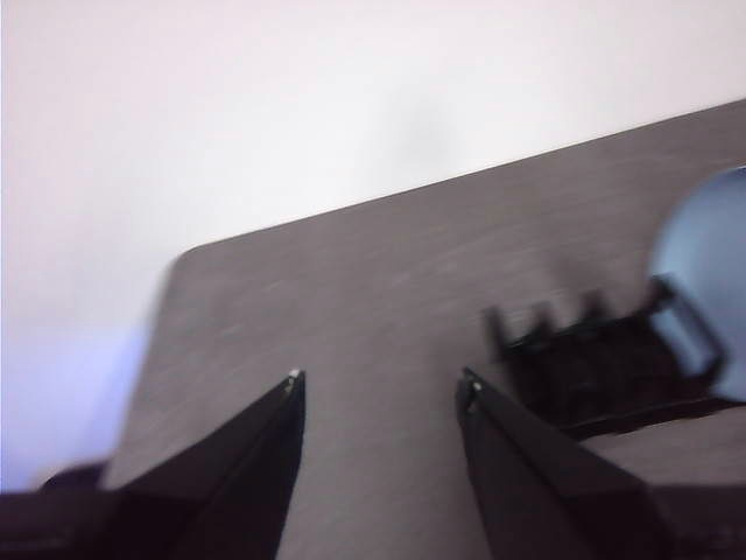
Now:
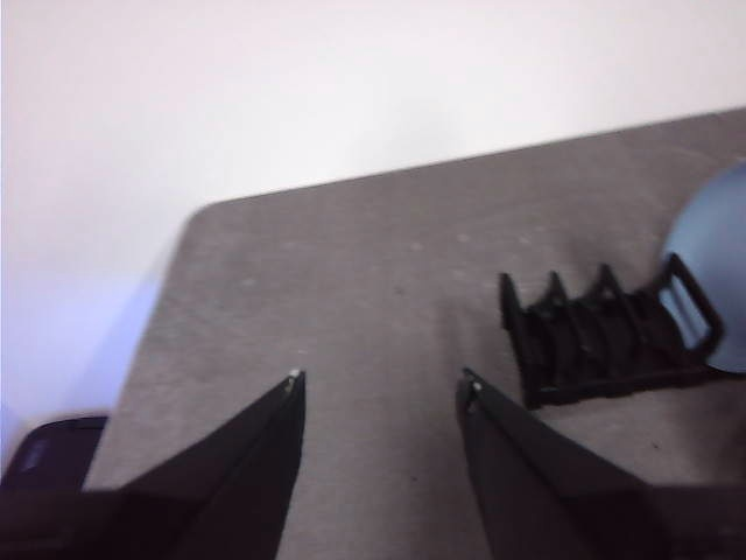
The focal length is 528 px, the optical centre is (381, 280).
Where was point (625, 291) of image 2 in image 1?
[618, 315]
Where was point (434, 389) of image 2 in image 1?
[427, 435]
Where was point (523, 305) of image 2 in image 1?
[516, 336]
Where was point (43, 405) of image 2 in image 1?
[45, 460]
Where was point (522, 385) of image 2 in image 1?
hidden
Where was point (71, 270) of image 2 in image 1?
[57, 325]
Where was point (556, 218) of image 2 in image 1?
[543, 239]
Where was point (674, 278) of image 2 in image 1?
[669, 297]
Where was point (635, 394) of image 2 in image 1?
[639, 428]
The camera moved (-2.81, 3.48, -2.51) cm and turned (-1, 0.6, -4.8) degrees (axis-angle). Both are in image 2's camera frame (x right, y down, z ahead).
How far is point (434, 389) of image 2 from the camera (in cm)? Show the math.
Same point in image 1: (427, 435)
Lens distortion: small
With the camera's turn undone = (427, 435) rotated by (1, -0.6, 4.8) degrees = (409, 428)
Shift in y = 428 - 389 = 39 px
Pixels from centre = 428 - 280 = 148 px
Depth = (focal length * move down - pixels from centre * move ahead) / shift = (528 * 3.48 - 148 * (-2.51)) / 39 = (1837.44 - (-371.48)) / 39 = 2208.92 / 39 = 56.6 cm
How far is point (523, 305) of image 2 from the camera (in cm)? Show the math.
Same point in image 1: (516, 336)
Lens distortion: small
With the camera's turn undone = (516, 336) rotated by (1, -0.6, 4.8) degrees = (505, 337)
Shift in y = 337 - 305 = 32 px
Pixels from centre = 337 - 280 = 57 px
Depth = (focal length * move down - pixels from centre * move ahead) / shift = (528 * 3.48 - 57 * (-2.51)) / 32 = (1837.44 - (-143.07)) / 32 = 1980.51 / 32 = 61.9 cm
